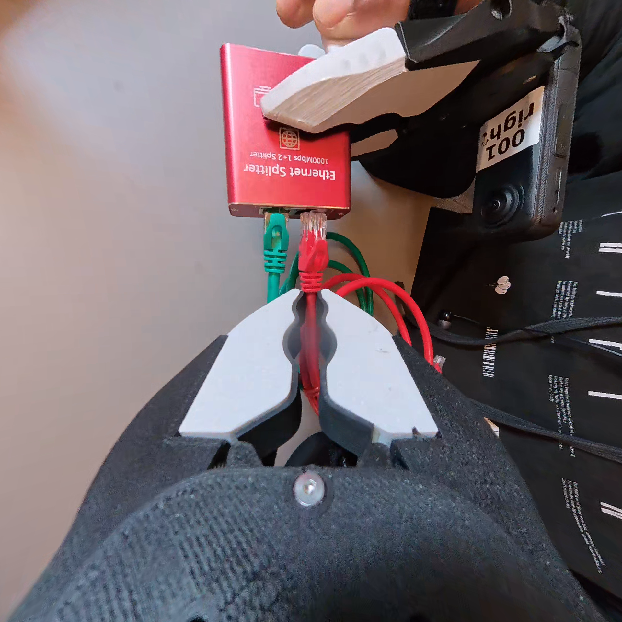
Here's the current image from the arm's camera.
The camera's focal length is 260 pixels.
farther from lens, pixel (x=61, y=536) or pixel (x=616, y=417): pixel (x=616, y=417)
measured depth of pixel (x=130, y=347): 17.3 cm
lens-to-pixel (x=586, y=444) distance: 20.5 cm
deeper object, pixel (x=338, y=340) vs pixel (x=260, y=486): pixel (x=338, y=340)
